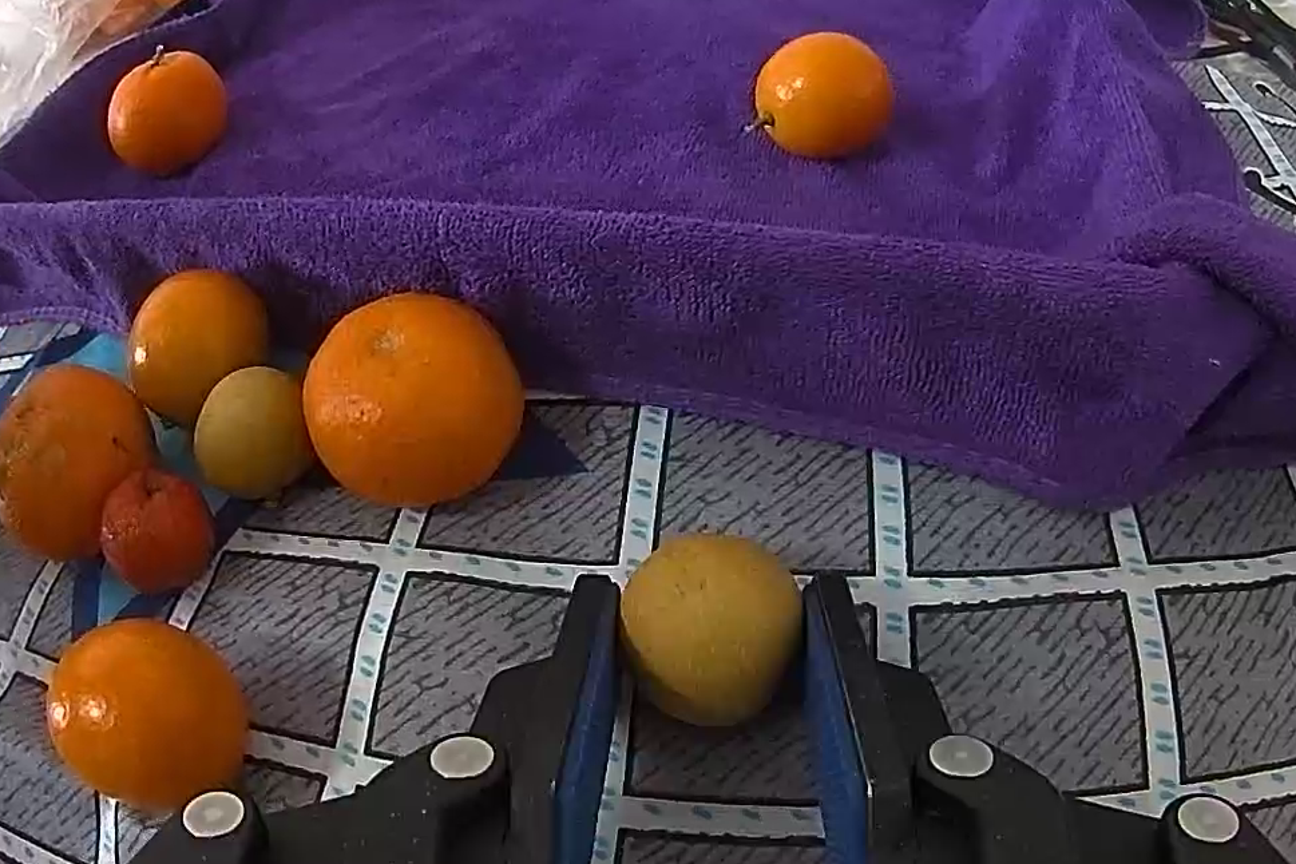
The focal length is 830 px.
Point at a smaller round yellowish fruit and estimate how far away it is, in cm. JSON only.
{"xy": [712, 625], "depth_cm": 10.5}
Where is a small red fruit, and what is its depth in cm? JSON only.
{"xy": [155, 522], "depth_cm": 12.3}
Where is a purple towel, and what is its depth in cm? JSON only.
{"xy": [496, 106], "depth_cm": 22.3}
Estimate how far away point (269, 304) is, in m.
0.155
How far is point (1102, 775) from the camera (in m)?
0.103
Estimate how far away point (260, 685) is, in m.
0.119
